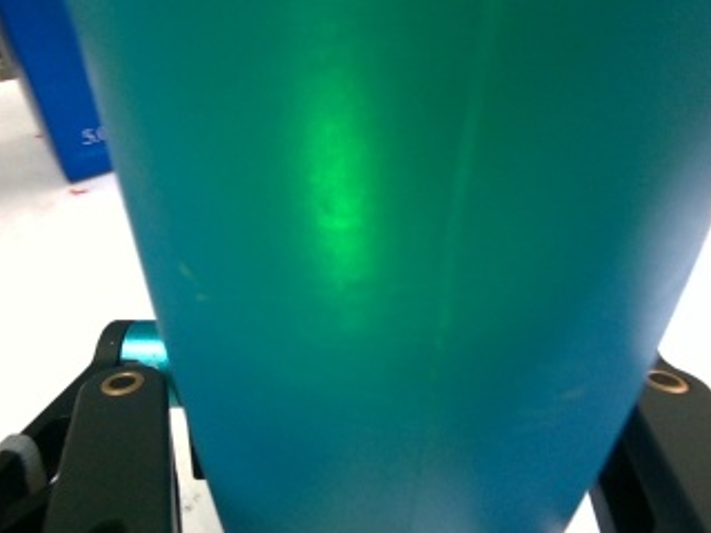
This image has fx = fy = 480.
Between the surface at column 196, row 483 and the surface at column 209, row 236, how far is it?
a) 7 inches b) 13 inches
a)
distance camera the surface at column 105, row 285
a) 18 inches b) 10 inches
b)
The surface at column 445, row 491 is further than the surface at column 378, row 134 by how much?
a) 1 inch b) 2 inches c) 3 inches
a)
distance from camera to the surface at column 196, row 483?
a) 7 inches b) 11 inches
a)
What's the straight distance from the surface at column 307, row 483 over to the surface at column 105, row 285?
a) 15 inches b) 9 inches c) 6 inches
b)
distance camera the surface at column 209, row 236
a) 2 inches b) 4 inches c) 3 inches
a)
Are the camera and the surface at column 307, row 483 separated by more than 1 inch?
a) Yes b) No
a)
